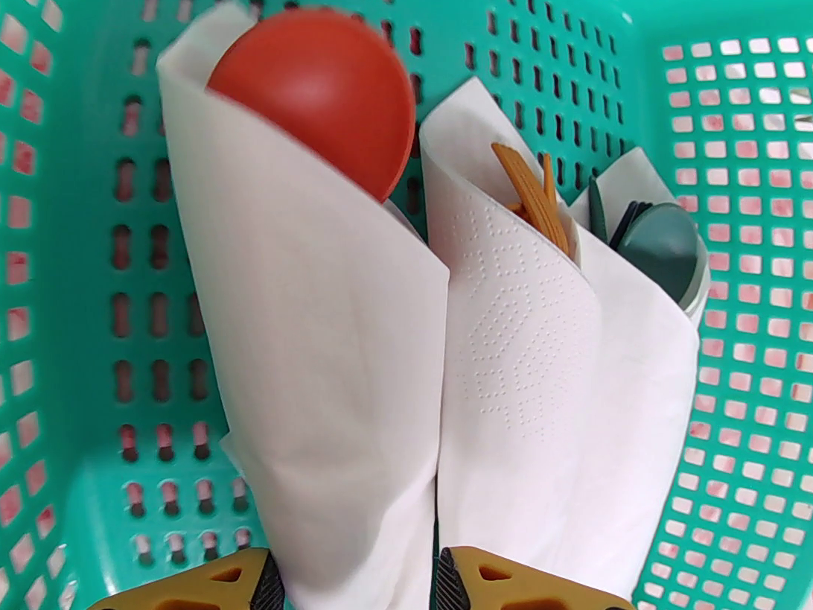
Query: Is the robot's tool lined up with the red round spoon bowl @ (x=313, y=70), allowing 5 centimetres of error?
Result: No.
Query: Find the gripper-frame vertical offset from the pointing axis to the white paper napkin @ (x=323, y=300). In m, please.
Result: The up/down move of the end effector in its own frame that lines it up with the white paper napkin @ (x=323, y=300) is 0.048 metres up.
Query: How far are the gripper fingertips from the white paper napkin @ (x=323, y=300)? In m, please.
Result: The Euclidean distance from the gripper fingertips to the white paper napkin @ (x=323, y=300) is 0.050 metres.
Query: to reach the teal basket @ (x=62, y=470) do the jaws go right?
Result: No.
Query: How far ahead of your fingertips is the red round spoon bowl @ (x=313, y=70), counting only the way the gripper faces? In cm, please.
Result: For the fingertips to be even with the red round spoon bowl @ (x=313, y=70), the arm must advance 3.5 centimetres.
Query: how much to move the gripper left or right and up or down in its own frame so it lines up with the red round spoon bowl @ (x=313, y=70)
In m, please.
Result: Aligning the claw with the red round spoon bowl @ (x=313, y=70) in the gripper frame takes 0.002 metres left and 0.085 metres up.
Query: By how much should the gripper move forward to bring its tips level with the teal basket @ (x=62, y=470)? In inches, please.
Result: Moving straight along its axis, the tool tip reaches the level of the teal basket @ (x=62, y=470) after 0.4 inches.
